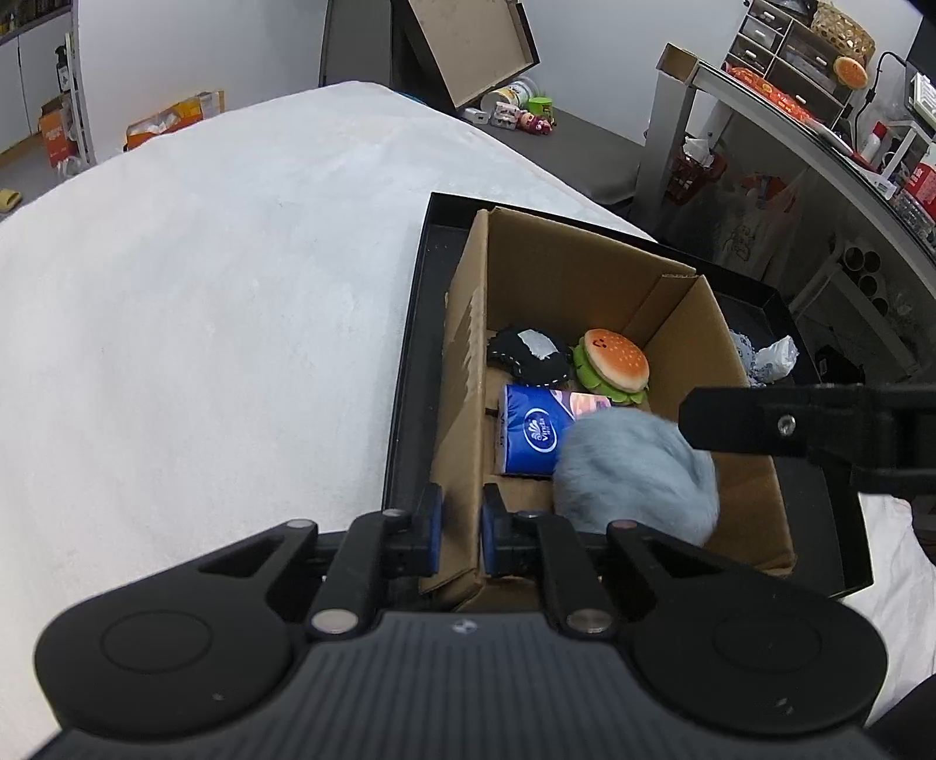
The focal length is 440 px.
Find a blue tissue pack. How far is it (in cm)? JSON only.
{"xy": [534, 418], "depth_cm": 24.0}
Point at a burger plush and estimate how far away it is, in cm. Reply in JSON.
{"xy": [612, 368], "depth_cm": 26.3}
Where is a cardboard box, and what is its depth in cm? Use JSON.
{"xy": [557, 278], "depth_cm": 26.6}
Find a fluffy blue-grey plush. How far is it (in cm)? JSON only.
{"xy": [625, 463], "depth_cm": 15.9}
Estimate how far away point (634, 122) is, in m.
0.788
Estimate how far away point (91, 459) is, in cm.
19.1
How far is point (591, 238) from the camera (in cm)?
24.3
